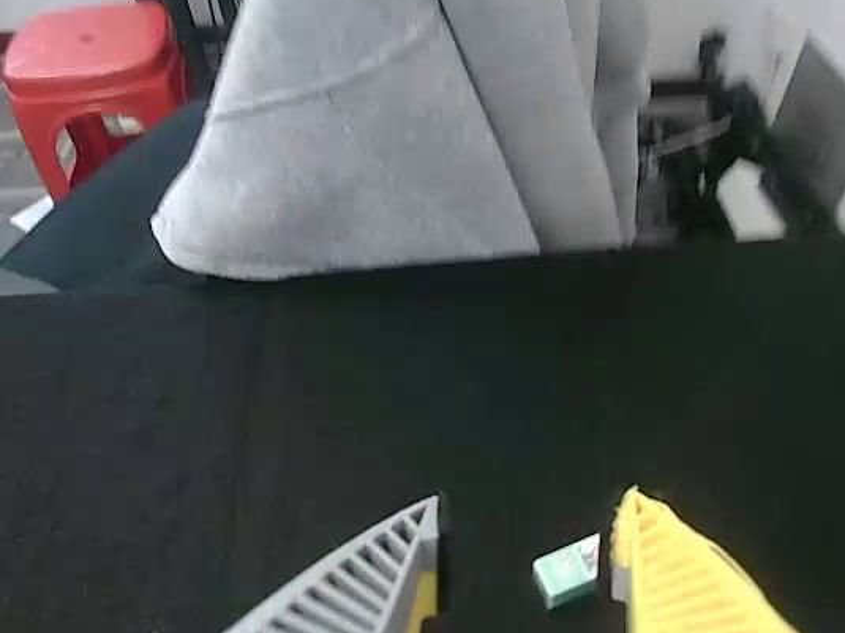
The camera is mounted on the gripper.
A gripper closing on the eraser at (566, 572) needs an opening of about 0.026 m.
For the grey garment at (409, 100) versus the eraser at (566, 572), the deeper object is the grey garment.
